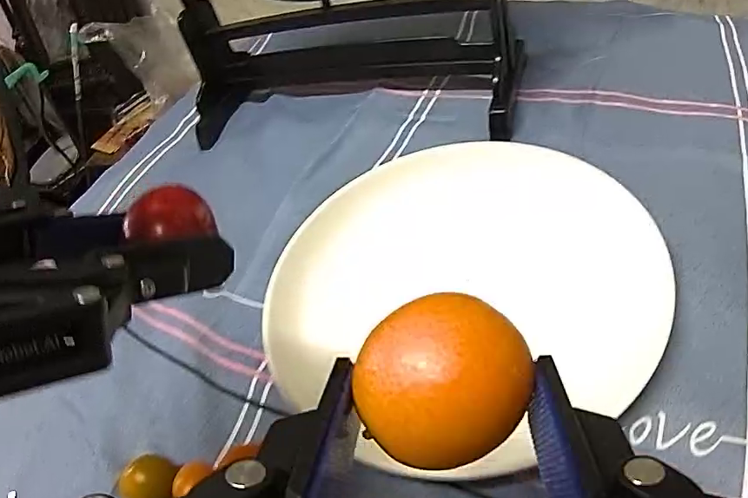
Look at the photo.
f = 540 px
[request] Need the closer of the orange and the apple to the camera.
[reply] It looks like the orange is nearer.
